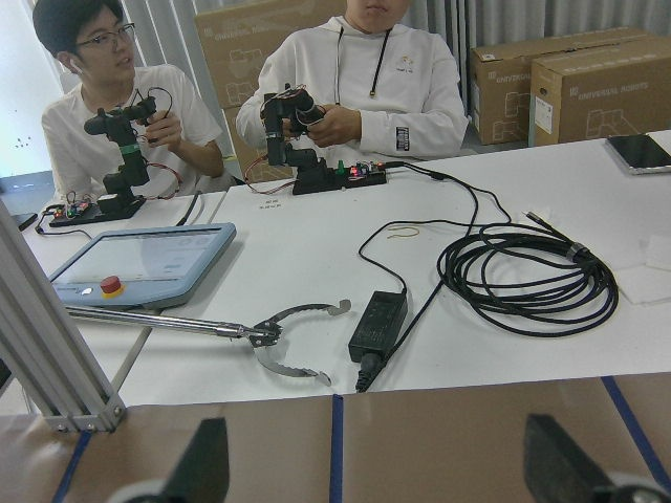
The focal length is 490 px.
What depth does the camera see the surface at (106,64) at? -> About 118.1 centimeters.
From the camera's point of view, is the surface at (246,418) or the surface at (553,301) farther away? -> The surface at (553,301).
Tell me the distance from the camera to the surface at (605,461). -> About 36.1 centimeters.
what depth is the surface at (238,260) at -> About 83.1 centimeters.
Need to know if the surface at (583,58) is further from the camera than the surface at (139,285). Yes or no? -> Yes.
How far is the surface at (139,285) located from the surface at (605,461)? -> About 64.8 centimeters.
